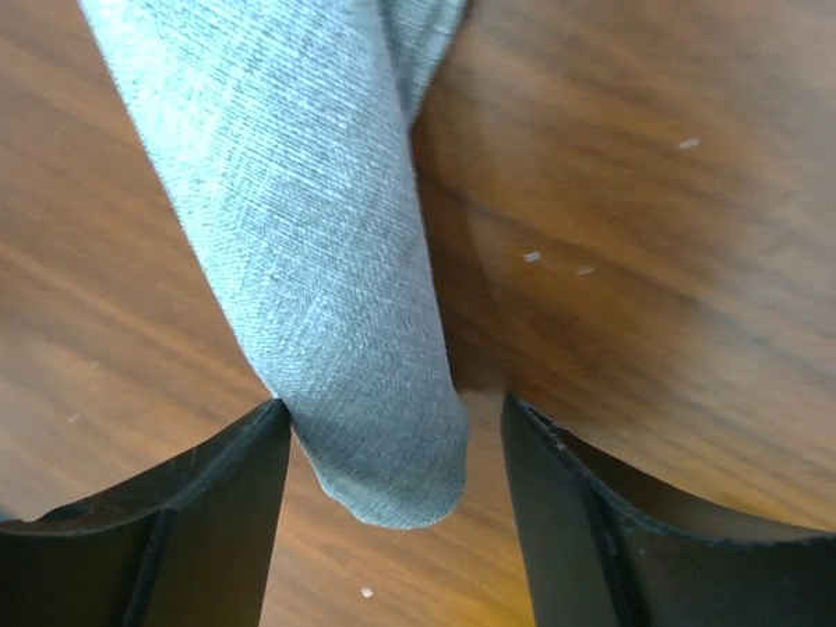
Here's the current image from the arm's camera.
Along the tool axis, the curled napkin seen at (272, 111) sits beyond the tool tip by 1.2 centimetres.
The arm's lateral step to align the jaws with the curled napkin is 2.1 centimetres left.
